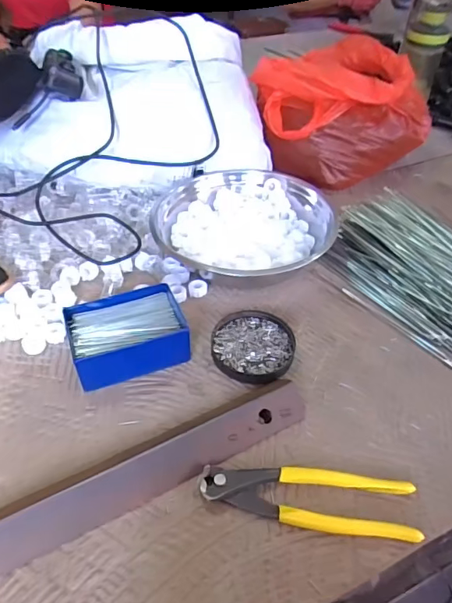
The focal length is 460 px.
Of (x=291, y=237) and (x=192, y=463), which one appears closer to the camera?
(x=192, y=463)

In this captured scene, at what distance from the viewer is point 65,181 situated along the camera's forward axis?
0.656 meters

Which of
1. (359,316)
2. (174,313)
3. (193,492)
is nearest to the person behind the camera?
(193,492)

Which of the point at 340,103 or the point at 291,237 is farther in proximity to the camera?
the point at 340,103

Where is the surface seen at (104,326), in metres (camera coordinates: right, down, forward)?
(-0.121, 0.025, 0.456)

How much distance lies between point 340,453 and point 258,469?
7.5 cm

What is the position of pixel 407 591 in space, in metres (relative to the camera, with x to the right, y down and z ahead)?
(0.369, 0.589, 0.927)

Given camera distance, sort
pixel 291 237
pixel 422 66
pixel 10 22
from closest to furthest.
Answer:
pixel 291 237
pixel 422 66
pixel 10 22

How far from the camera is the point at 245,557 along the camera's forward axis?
0.333 metres

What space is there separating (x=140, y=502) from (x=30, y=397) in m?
0.154

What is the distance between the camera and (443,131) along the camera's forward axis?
87.4cm

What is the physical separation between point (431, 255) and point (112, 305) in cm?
37.6

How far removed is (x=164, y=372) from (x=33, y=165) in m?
0.385

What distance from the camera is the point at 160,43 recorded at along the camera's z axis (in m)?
0.668

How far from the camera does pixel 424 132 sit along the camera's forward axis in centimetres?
73.1

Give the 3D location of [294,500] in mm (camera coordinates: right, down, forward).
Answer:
(55, 158, 363)

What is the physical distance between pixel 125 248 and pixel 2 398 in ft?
0.763

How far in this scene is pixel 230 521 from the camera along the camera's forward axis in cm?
35.0

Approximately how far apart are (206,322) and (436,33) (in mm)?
692

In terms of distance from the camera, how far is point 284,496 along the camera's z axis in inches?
14.38

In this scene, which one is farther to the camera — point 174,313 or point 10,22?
point 10,22

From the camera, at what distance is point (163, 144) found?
0.618m

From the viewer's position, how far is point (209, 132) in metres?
0.619
